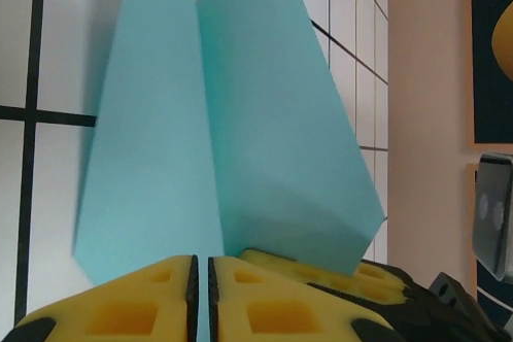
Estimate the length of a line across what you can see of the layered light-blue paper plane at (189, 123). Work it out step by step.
Actual span ≈ 9.0 cm
Edge pixels: (96, 128), (346, 115)
Span in pixels = √((346 - 96)² + (128 - 115)²) = 250 px
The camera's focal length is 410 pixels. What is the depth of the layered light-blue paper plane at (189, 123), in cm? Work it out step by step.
Depth = focal length × actual span / span in pixels = 410 × 9.0 / 250 = 14.8 cm
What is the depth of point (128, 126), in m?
0.144
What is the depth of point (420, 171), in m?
0.648
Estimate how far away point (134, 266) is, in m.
0.146
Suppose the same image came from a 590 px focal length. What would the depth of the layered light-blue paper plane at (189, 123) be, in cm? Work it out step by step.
Depth = focal length × actual span / span in pixels = 590 × 9.0 / 250 = 21.2 cm
